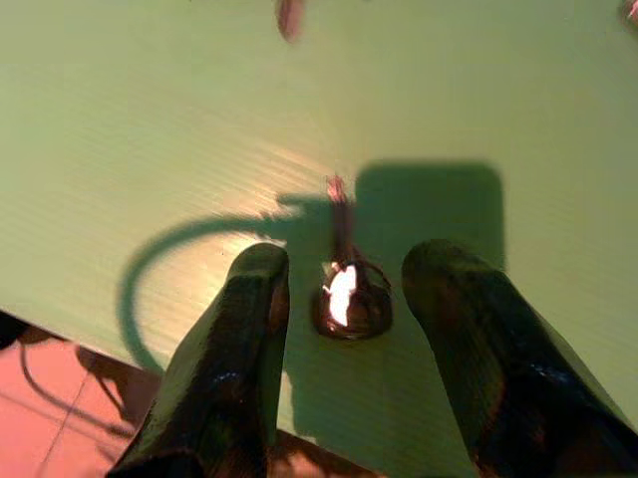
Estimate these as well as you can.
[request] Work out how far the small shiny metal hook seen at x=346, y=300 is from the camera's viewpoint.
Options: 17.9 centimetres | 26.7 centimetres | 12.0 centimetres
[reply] 12.0 centimetres
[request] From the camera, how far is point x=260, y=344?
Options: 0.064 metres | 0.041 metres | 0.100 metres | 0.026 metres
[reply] 0.064 metres
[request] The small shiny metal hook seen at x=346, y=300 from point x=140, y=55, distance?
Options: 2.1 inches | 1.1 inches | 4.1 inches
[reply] 4.1 inches
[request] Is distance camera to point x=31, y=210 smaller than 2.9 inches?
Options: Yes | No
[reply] No
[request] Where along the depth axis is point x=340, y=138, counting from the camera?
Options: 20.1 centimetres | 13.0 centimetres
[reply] 13.0 centimetres
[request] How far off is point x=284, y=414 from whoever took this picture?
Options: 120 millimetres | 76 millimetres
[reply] 120 millimetres
